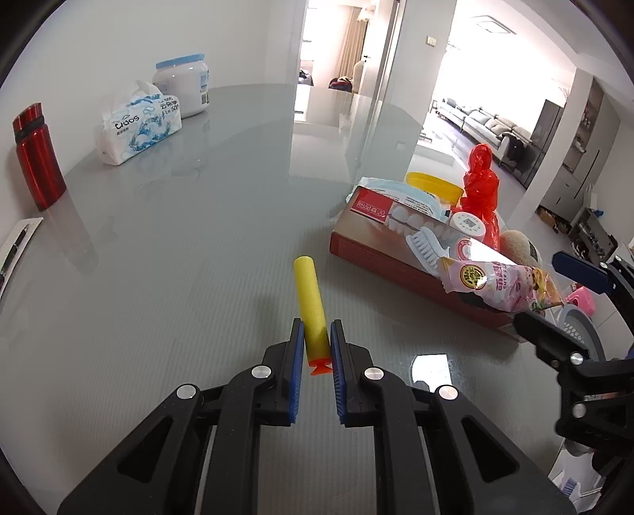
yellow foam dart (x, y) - (312,305)
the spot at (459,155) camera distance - 286.2 centimeters
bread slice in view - nope
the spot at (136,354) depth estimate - 12.3 centimeters
